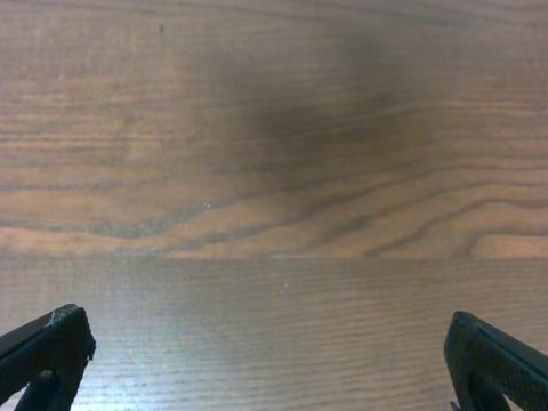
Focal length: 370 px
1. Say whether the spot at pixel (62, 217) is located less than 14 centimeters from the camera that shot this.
no
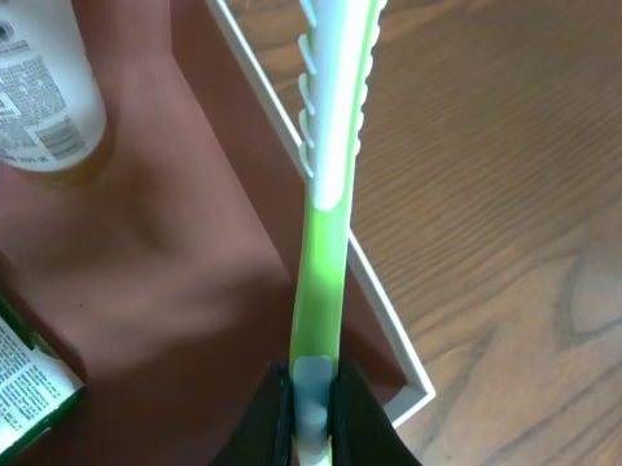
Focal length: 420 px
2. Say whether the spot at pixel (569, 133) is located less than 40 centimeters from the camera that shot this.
yes
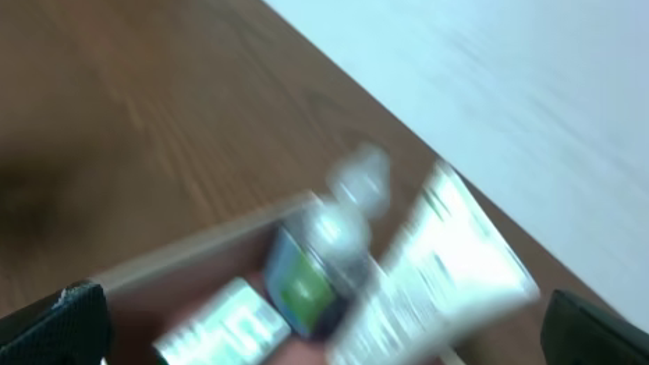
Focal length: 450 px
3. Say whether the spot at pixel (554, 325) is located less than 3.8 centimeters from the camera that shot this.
no
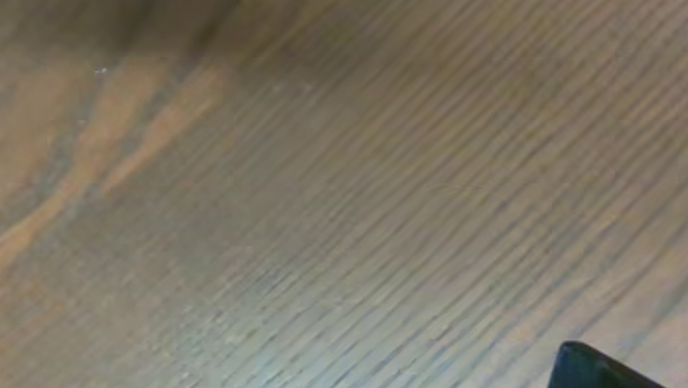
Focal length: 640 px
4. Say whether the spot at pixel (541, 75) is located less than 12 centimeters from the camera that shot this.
no
